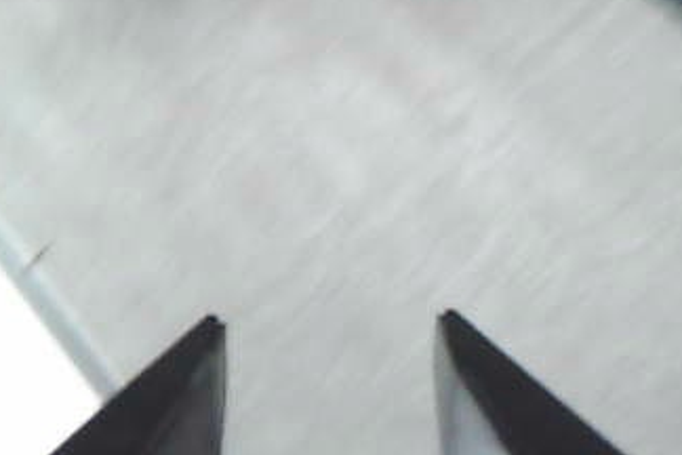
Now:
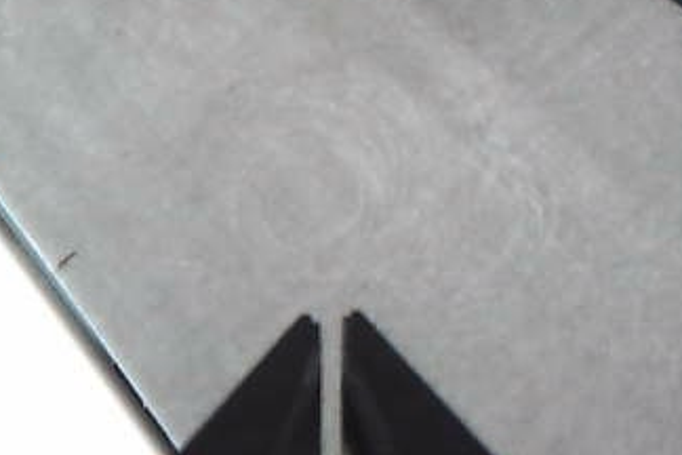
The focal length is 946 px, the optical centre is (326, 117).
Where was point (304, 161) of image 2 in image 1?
[279, 157]
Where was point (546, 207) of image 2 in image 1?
[526, 204]
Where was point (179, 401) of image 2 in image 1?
hidden
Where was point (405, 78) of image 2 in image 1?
[382, 71]
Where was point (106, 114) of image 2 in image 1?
[75, 109]
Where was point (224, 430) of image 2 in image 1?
on the gripper
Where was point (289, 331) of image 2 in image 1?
on the gripper
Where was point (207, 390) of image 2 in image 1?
hidden
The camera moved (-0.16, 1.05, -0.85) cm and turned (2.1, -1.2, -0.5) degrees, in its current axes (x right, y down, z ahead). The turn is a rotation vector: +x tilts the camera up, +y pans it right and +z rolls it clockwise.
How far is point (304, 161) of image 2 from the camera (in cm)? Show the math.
Match in image 1: (279, 157)
Lens distortion: small
Corrected for the turn = (279, 157) rotated by (-2.1, 1.2, 0.5) degrees = (298, 191)
Disparity in y = 191 - 161 = 30 px
Pixels from centre = 191 - 117 = 74 px
Depth = (focal length * move down - pixels from centre * move ahead) / disparity = (946 * 1.05 - 74 * (-0.85)) / 30 = (993.3 - (-62.9)) / 30 = 1056.2 / 30 = 35.2 cm
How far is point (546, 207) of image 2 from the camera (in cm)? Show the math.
Match in image 1: (526, 204)
Lens distortion: small
Corrected for the turn = (526, 204) rotated by (-2.1, 1.2, 0.5) degrees = (547, 241)
Disparity in y = 241 - 207 = 34 px
Pixels from centre = 241 - 117 = 124 px
Depth = (focal length * move down - pixels from centre * move ahead) / disparity = (946 * 1.05 - 124 * (-0.85)) / 34 = (993.3 - (-105.4)) / 34 = 1098.7 / 34 = 32.3 cm
